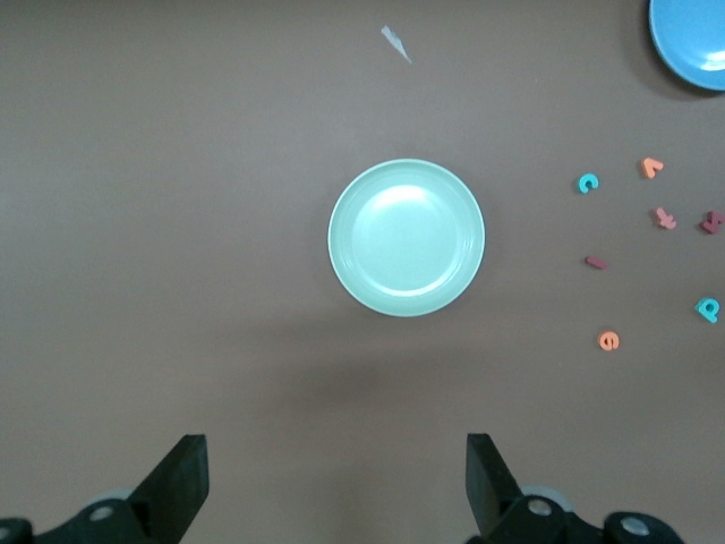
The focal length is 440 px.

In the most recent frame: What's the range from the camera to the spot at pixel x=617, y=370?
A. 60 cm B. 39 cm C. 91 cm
A. 60 cm
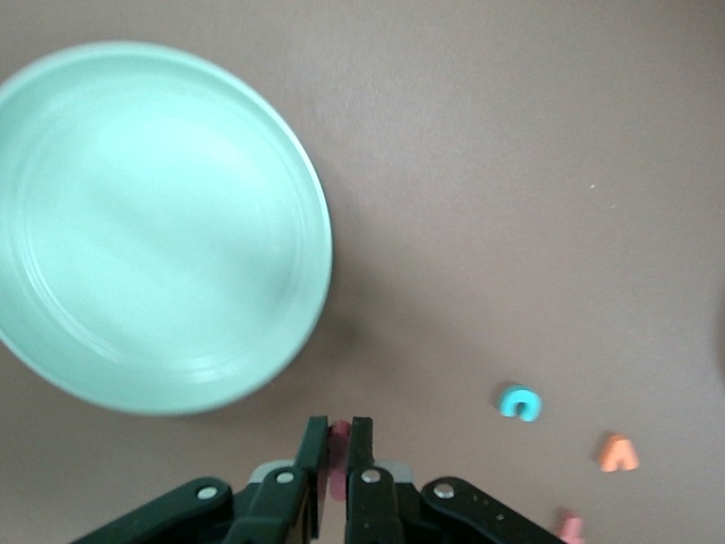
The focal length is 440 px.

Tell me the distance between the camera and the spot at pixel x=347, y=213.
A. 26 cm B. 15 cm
A. 26 cm
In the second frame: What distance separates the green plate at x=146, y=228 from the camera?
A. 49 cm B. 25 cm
B. 25 cm
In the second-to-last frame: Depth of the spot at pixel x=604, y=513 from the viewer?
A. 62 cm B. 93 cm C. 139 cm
A. 62 cm
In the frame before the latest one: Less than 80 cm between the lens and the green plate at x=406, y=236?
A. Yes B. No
A. Yes
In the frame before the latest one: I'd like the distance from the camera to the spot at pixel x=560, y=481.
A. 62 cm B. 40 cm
A. 62 cm
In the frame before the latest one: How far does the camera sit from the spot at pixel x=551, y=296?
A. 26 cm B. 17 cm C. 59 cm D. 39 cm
C. 59 cm
